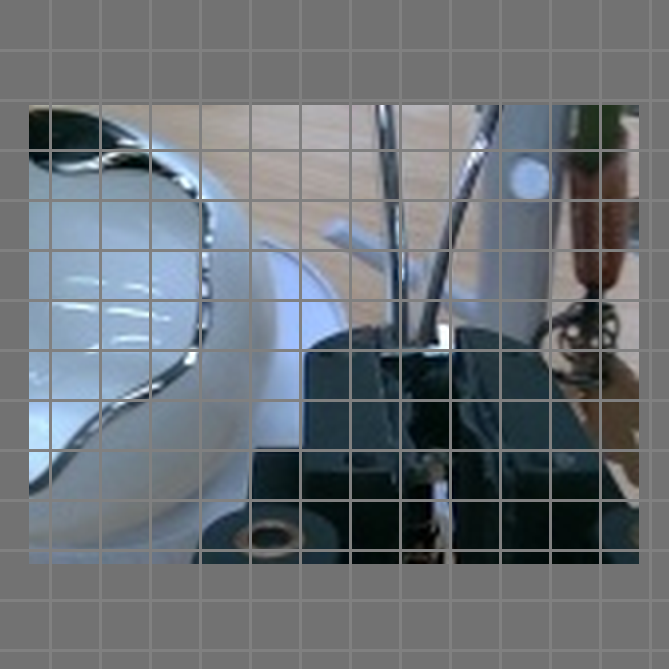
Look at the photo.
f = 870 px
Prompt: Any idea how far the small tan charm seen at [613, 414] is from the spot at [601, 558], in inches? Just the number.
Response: 7.2

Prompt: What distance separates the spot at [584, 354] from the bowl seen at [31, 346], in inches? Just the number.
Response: 7.6

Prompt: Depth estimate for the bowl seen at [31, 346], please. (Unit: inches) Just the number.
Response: 12.3

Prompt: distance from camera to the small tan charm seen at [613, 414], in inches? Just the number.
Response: 9.6

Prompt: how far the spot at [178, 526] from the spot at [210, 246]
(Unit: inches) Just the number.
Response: 3.9

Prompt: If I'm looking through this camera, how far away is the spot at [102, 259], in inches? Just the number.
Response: 12.1

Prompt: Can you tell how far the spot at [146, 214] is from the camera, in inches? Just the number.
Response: 11.6

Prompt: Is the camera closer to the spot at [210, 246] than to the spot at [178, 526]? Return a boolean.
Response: true

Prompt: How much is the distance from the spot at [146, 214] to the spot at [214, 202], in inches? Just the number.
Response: 2.0

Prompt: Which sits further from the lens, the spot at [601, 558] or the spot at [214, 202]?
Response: spot at [214, 202]

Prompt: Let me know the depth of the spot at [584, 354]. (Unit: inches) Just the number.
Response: 9.3

